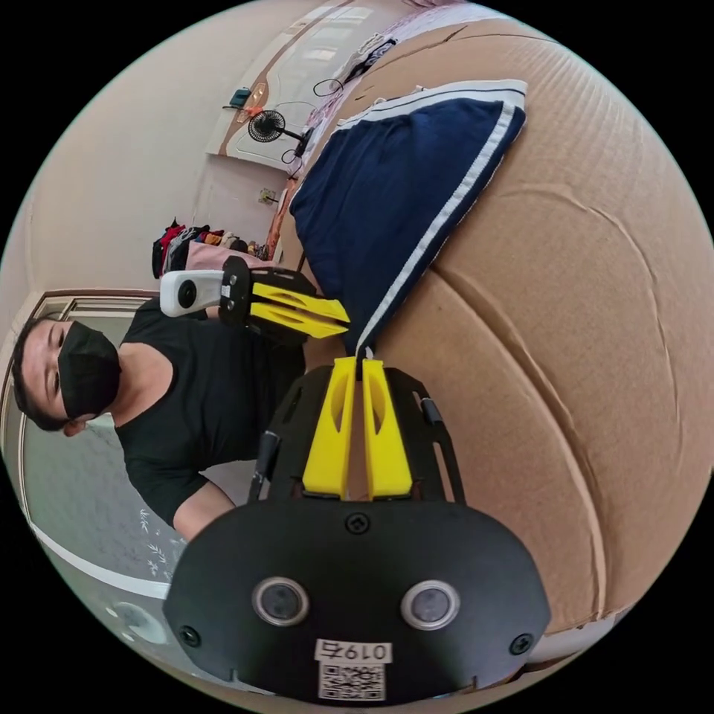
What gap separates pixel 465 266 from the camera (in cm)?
17.3

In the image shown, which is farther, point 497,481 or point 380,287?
point 380,287

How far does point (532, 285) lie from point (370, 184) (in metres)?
0.292

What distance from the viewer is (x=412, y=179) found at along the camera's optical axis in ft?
0.620

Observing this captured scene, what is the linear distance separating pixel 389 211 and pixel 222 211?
8.058 ft

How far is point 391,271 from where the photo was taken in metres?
0.226

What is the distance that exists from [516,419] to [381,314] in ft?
0.561

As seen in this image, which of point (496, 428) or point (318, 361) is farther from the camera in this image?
point (318, 361)

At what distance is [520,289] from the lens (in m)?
0.131

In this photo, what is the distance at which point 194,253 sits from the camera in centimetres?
135.1

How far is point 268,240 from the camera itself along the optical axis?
175.7 centimetres

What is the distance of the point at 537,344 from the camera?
4.79 inches

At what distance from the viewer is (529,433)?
0.122m

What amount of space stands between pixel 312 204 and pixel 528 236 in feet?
1.876

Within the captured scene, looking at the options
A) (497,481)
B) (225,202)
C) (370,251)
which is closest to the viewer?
(497,481)

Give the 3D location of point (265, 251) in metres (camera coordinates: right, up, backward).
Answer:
(-0.919, 1.096, -1.762)

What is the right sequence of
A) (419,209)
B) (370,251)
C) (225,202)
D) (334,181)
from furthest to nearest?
(225,202) > (334,181) > (370,251) > (419,209)

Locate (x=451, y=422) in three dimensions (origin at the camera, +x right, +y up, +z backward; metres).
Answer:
(0.089, -0.058, -0.183)

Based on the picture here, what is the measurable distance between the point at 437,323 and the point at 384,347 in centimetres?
8.3

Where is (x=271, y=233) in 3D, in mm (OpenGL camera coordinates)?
(-809, 1189, -1616)

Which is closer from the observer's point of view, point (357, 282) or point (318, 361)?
point (357, 282)

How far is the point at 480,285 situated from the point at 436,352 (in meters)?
0.078

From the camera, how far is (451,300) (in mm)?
189
